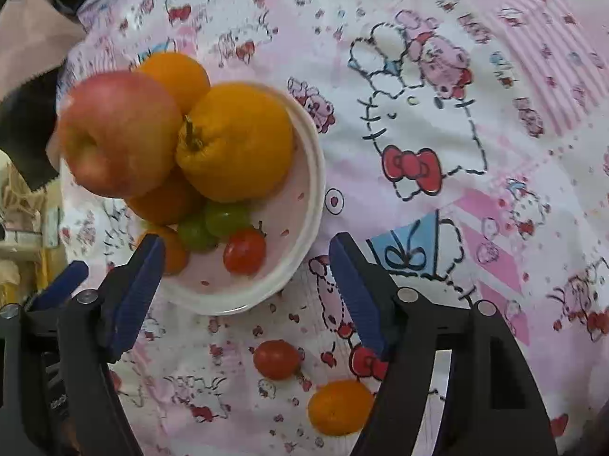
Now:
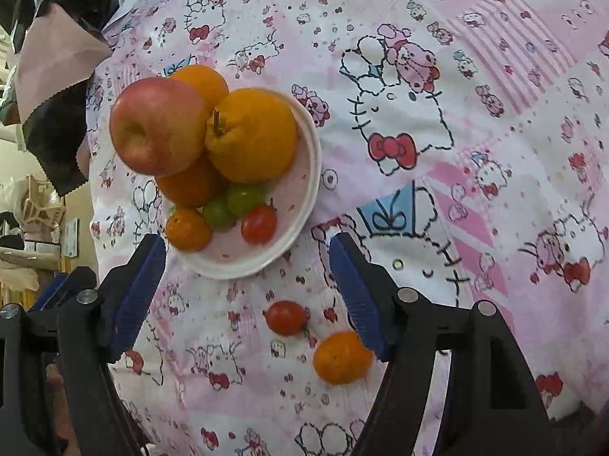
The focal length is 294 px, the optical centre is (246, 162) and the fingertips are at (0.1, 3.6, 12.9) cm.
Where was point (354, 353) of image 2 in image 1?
[353, 401]
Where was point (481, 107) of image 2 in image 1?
[519, 123]
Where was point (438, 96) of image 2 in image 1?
[469, 105]
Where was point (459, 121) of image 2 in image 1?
[494, 139]
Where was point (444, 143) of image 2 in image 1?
[476, 165]
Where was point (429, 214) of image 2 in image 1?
[454, 253]
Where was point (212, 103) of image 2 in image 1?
[187, 101]
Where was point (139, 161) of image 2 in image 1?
[92, 180]
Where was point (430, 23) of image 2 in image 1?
[461, 14]
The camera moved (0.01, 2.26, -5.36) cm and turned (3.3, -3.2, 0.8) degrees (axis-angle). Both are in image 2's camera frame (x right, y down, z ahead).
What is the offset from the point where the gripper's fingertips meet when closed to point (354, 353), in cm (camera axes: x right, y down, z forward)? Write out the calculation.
In image 1: (353, 401)
Lens distortion: too large to triangulate
Depth ≈ 16.2 cm
Right of the camera ≈ 7.5 cm
Down from the camera ≈ 13.3 cm
From the fingertips = (right, down, depth) - fingertips = (7.5, 13.3, 16.2) - (0.1, 3.6, 12.9) = (7.4, 9.7, 3.3) cm
Between the fingers? no
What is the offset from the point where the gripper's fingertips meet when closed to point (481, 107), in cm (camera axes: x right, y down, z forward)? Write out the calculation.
In image 1: (519, 123)
Lens distortion: too large to triangulate
Depth ≈ 16.9 cm
Right of the camera ≈ 18.0 cm
Down from the camera ≈ -4.3 cm
From the fingertips = (right, down, depth) - fingertips = (18.0, -4.3, 16.9) - (0.1, 3.6, 12.9) = (17.9, -7.9, 4.0) cm
Between the fingers? no
